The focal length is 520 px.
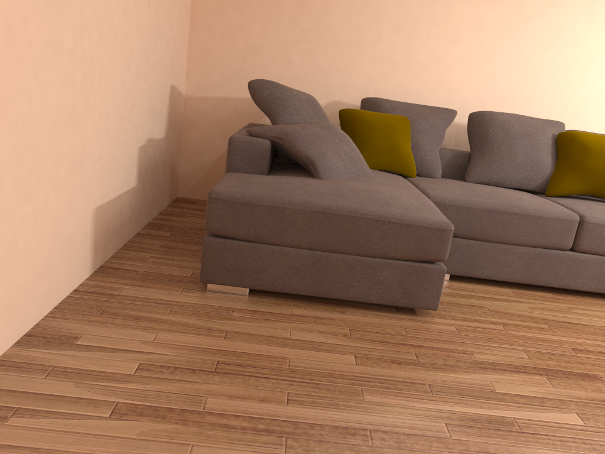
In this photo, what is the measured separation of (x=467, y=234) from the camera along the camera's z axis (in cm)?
332

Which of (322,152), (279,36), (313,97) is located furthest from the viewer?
(279,36)

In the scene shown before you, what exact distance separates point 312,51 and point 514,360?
9.93 ft

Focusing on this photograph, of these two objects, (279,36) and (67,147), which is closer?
(67,147)

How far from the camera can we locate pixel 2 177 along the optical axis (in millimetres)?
1795

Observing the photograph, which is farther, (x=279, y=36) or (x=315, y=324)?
(x=279, y=36)

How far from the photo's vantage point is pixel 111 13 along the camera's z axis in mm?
2612

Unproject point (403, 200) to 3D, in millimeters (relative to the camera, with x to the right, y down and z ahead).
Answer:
(557, -148, 2881)

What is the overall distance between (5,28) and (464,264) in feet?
9.08

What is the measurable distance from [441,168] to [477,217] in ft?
2.80

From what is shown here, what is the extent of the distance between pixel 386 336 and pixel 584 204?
2.02m

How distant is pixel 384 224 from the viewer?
8.66 feet

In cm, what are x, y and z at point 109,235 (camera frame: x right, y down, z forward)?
(-110, 5, 299)

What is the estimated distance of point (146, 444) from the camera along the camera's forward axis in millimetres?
1581

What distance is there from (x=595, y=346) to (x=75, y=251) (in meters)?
2.67

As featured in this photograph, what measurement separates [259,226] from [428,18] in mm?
2742

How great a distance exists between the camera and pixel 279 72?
176 inches

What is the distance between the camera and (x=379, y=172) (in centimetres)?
371

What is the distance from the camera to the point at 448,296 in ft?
10.4

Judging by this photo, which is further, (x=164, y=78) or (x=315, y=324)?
(x=164, y=78)

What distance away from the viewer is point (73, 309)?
236 centimetres

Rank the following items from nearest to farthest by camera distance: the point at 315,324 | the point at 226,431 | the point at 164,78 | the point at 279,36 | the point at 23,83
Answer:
the point at 226,431 < the point at 23,83 < the point at 315,324 < the point at 164,78 < the point at 279,36

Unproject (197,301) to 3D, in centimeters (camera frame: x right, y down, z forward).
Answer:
(-53, 37, 262)
